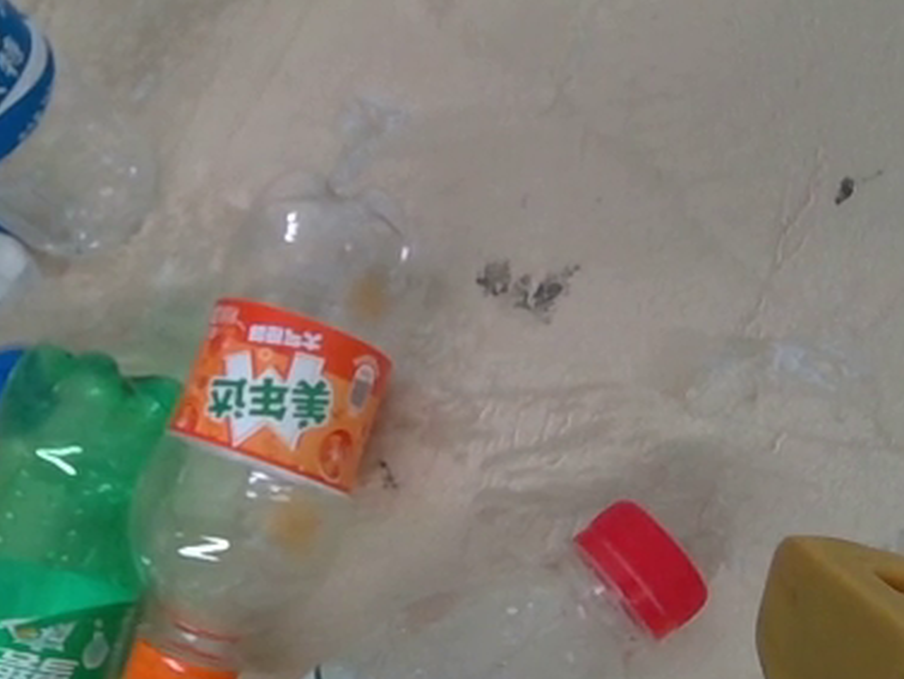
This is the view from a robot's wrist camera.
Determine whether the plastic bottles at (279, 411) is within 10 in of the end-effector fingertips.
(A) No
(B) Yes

B

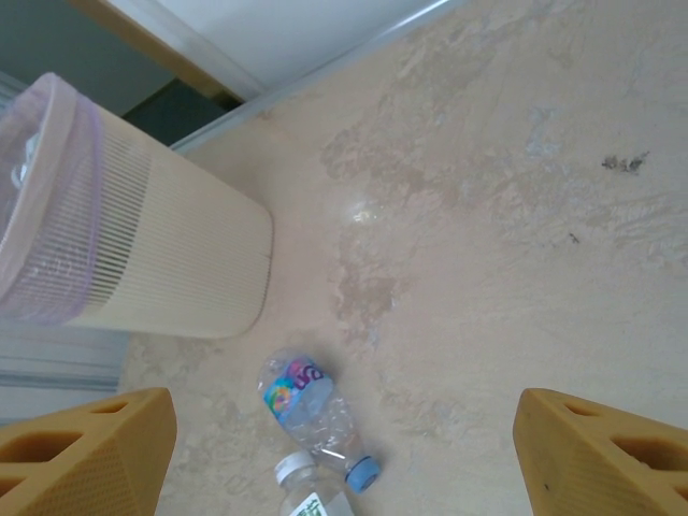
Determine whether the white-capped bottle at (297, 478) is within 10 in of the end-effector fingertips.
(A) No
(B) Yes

A

